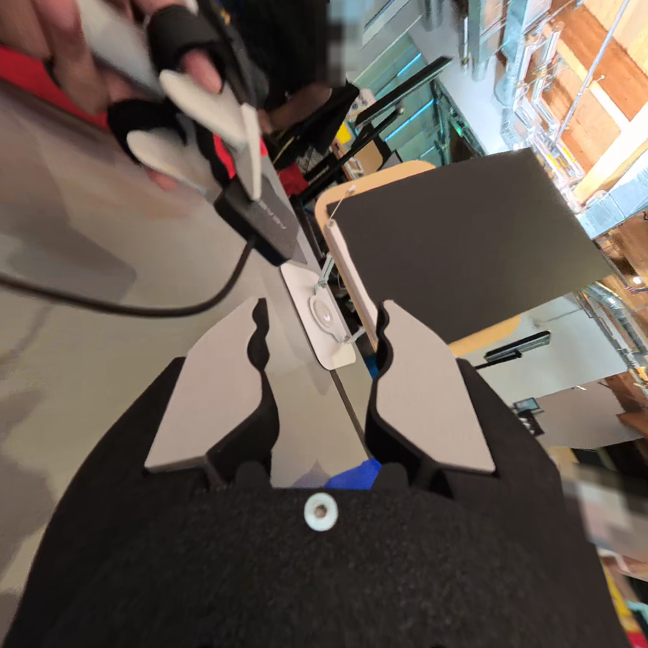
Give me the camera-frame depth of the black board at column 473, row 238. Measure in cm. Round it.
45 centimetres
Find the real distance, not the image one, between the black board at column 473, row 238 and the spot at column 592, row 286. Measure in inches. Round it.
224 inches
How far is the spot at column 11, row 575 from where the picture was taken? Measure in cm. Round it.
14 centimetres
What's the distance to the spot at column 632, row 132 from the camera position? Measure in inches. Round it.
99 inches
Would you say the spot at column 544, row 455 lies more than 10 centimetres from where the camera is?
no
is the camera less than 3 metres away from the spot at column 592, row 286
no
